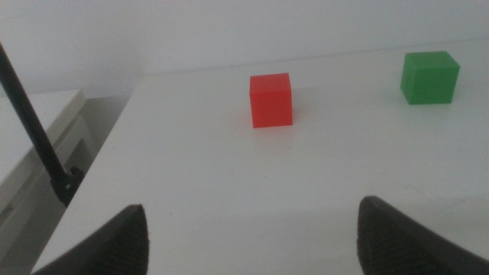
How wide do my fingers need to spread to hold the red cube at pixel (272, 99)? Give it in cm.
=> 5.1 centimeters
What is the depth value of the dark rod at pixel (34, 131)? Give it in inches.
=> 16.7 inches
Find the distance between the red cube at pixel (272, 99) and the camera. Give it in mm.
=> 427 millimeters
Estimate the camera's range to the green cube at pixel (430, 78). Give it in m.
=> 0.433 meters
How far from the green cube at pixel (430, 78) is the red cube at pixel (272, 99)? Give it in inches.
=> 7.8 inches
